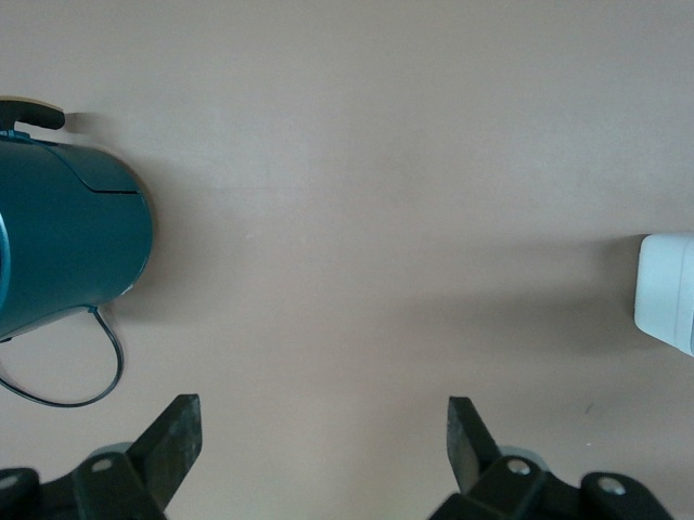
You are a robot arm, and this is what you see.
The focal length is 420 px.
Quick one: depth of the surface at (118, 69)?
About 57.7 centimetres.
